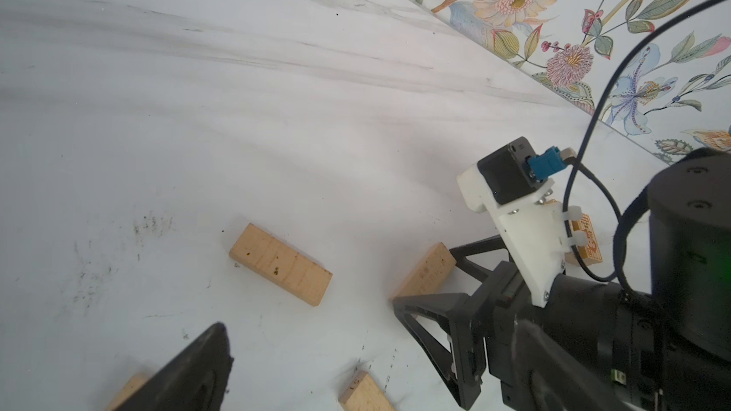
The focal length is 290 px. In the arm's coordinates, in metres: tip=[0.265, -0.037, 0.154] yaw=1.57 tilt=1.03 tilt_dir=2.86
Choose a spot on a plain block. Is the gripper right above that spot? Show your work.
Plain block: at (375, 409)
Going straight down, the gripper lands at: (285, 345)
Offset right in the image ≈ 0.065 m
Offset up in the image ≈ -0.038 m
Image right, in the arm's axes = (cos(yaw), sin(yaw)) = (cos(1.57), sin(1.57)) = (0.001, 1.000)
Image up, in the arm's axes = (-sin(yaw), cos(yaw)) = (-1.000, 0.001)
Move = offset right × image right + offset up × image up = 0.065 × (0.001, 1.000) + (-0.038) × (-1.000, 0.001) = (0.038, 0.065) m
New position = tip + move = (0.265, -0.037) + (0.038, 0.065) = (0.303, 0.028) m
Length of the move = √(0.038² + 0.065²) = 0.075 m
Lined up (within 0.02 m)? 0.075 ≥ 0.02, so no
